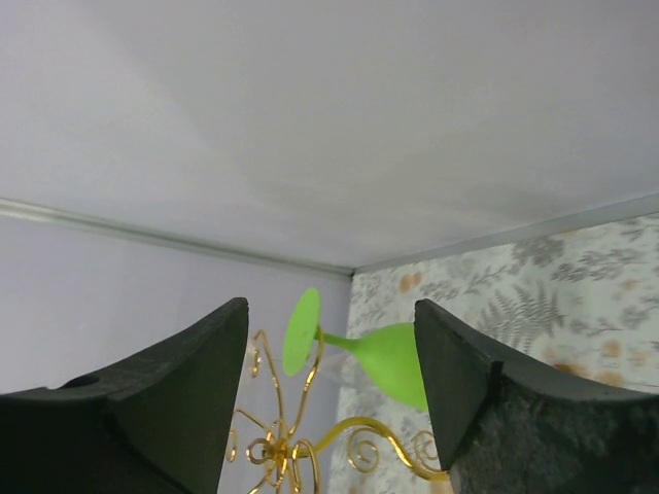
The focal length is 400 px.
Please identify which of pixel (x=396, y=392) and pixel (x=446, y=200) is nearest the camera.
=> pixel (x=396, y=392)
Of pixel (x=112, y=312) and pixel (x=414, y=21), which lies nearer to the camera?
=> pixel (x=414, y=21)
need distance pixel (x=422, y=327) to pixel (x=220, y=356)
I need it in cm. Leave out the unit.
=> 6.2
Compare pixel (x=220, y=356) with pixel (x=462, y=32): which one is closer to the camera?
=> pixel (x=220, y=356)
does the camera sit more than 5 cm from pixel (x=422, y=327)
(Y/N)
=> Y
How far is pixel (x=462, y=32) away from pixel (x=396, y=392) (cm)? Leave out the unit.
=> 27.9
